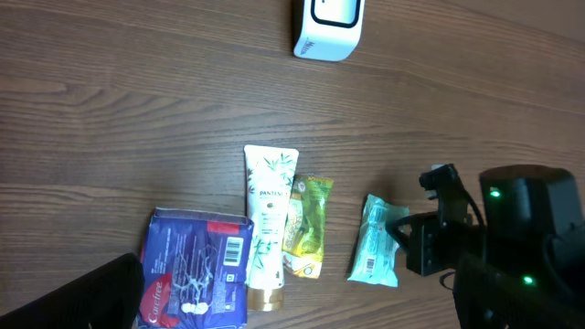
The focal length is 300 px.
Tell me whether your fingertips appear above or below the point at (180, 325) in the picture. above
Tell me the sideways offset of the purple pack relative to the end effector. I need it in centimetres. 11.1 cm to the left
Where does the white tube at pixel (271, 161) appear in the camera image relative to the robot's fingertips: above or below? above
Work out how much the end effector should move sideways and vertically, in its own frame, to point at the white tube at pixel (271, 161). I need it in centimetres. 3.2 cm to the left, 10.4 cm down
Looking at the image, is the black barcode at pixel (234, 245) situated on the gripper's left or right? left
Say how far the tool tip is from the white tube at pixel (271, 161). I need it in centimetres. ~32.1 cm
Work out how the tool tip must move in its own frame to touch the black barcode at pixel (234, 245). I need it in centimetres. 7.0 cm to the left, 16.6 cm down, 20.3 cm forward
